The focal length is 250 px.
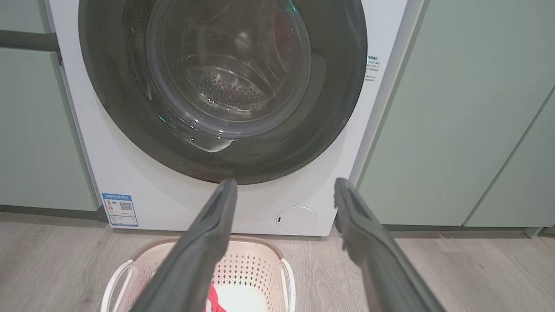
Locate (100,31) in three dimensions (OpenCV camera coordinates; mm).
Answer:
(-286, -201, 413)

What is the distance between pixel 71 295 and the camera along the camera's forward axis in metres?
0.552

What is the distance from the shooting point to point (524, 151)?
0.634 metres

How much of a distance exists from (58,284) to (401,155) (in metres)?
0.848

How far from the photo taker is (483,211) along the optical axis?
751 millimetres

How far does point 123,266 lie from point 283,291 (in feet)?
0.929

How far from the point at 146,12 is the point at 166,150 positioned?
0.248 m

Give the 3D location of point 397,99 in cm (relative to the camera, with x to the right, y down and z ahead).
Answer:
(25.7, -12.2, 52.5)

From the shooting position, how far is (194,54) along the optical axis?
48.6cm

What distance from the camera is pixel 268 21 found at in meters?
0.453

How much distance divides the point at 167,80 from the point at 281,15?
251mm

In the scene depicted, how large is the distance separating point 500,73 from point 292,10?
47.7cm

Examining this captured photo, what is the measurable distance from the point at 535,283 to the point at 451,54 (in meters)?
0.799

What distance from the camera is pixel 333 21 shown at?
41.3 cm

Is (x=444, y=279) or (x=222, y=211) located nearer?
(x=222, y=211)

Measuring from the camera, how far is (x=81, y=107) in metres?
0.500

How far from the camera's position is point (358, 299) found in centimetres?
60.9

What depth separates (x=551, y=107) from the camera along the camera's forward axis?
0.570 meters

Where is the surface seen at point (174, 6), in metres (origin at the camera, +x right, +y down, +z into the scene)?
(-0.175, -0.255, 0.434)

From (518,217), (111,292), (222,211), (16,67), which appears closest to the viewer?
(222,211)

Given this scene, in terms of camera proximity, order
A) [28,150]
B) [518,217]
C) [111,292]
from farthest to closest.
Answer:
[518,217] → [28,150] → [111,292]

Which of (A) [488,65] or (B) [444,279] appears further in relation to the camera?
(B) [444,279]

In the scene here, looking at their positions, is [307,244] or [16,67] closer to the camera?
[16,67]
